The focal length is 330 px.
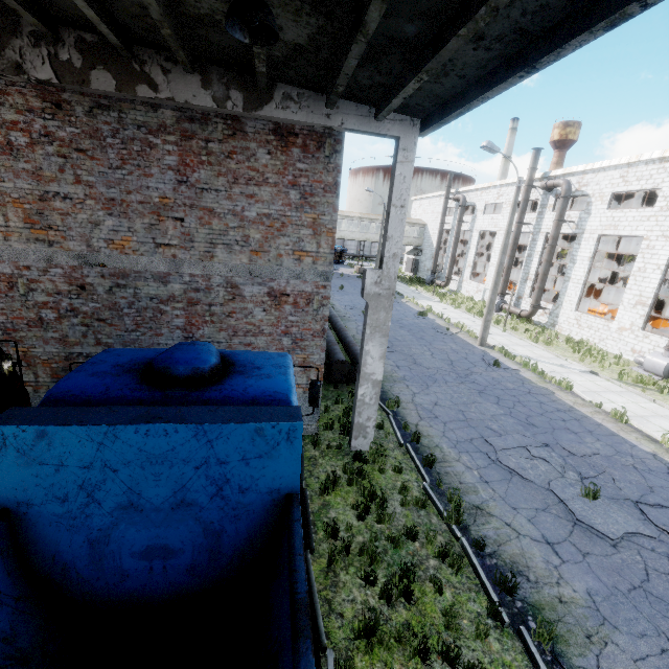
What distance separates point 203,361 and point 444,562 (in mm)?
5738

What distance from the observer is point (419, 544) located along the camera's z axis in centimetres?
652

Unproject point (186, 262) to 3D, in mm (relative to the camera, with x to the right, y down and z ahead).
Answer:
(-3375, -1634, 7633)

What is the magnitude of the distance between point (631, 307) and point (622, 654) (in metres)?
20.6

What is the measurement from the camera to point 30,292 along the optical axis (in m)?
7.29

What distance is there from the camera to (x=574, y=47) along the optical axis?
3520mm

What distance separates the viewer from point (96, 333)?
25.6 feet

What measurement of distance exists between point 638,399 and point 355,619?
15.5 meters

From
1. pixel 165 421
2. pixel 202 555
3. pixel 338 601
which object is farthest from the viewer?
pixel 338 601

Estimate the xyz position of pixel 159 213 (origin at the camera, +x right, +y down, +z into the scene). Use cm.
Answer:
(-379, -261, 723)

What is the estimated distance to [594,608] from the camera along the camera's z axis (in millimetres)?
5641

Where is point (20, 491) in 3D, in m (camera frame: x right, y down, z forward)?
(-2.88, 1.44, 3.07)

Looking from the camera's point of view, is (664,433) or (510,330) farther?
(510,330)

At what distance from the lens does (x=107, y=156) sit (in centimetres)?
676

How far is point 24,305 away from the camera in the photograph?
736 cm

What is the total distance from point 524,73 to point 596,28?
3.33ft

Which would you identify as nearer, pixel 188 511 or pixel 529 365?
pixel 188 511

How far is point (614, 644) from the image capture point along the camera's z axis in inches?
201

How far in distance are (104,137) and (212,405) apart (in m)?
6.36

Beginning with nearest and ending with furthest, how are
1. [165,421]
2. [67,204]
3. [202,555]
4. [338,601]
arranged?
[165,421] < [202,555] < [338,601] < [67,204]

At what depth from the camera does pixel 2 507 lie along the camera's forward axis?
306cm

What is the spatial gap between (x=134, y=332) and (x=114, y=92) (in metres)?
4.77

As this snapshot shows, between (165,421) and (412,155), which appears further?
(412,155)
